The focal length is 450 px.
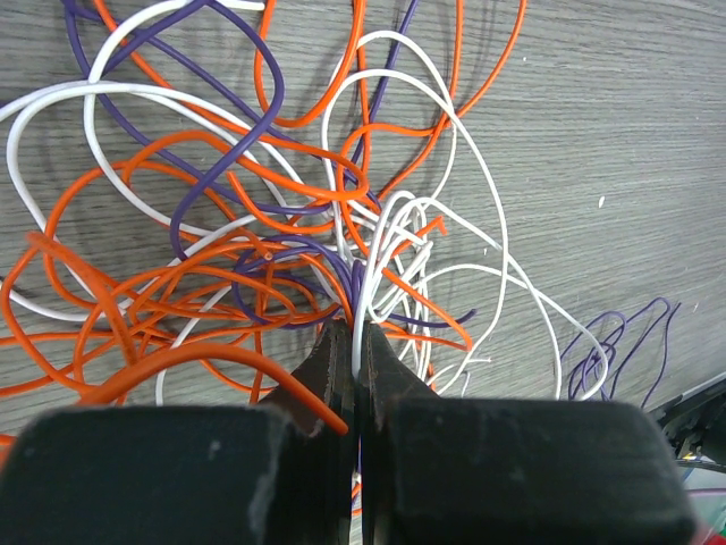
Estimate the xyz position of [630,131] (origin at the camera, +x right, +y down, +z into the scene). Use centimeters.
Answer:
(13.2, -7.1, 21.9)

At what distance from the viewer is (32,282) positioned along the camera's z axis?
11.4 cm

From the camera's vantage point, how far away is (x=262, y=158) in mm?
133

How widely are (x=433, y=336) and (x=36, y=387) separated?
0.144 metres

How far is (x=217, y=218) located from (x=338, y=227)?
0.036 metres

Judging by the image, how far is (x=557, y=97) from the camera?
7.30 inches

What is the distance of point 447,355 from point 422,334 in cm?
2.6

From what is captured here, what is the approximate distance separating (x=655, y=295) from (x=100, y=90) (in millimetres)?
330

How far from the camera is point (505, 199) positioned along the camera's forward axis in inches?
7.55

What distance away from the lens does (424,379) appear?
0.209 metres

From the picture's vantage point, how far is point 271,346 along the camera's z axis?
0.520ft

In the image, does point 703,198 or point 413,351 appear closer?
point 413,351

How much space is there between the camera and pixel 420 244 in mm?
158

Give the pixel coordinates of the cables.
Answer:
(342,204)

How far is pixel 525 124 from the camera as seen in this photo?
0.182m

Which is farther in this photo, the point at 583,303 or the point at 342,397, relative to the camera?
the point at 583,303

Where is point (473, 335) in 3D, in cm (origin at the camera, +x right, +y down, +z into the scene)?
(5.3, 2.9, 21.5)
